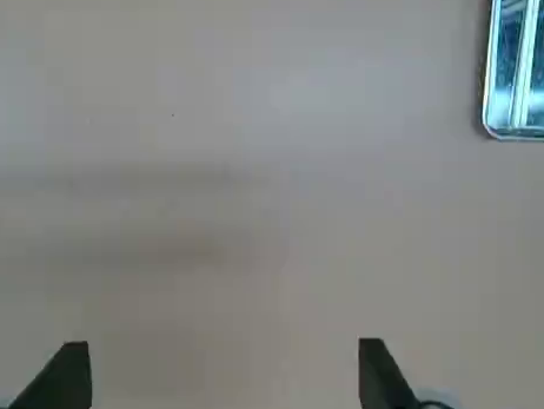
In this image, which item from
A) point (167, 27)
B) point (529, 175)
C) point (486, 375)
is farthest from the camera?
point (486, 375)

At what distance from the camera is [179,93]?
54.2 cm

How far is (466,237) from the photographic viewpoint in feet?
1.91

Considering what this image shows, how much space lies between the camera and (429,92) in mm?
550

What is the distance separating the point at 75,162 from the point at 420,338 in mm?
492

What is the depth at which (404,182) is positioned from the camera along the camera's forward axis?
1.864 feet

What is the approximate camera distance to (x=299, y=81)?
1.783 ft

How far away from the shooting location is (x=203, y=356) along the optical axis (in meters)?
0.60

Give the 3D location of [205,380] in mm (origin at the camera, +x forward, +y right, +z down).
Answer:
(605, -88, 230)

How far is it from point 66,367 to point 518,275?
59.9cm

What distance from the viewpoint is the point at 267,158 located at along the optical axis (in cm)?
55.8

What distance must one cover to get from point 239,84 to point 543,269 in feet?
1.47

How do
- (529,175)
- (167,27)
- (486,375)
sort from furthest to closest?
(486,375), (529,175), (167,27)

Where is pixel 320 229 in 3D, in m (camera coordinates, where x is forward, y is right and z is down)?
(0.575, 0.061, 0.030)

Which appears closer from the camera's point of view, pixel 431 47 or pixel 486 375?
pixel 431 47

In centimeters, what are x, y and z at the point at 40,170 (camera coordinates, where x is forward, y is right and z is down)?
(55.2, -28.8, -4.3)

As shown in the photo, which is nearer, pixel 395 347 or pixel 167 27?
pixel 167 27

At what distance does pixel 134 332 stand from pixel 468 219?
0.45m

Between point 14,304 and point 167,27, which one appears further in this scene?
point 14,304

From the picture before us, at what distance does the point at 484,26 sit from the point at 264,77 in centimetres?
26.8

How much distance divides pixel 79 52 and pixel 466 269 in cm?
54.9

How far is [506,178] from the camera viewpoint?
0.57m

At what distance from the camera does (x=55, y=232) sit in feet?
1.86
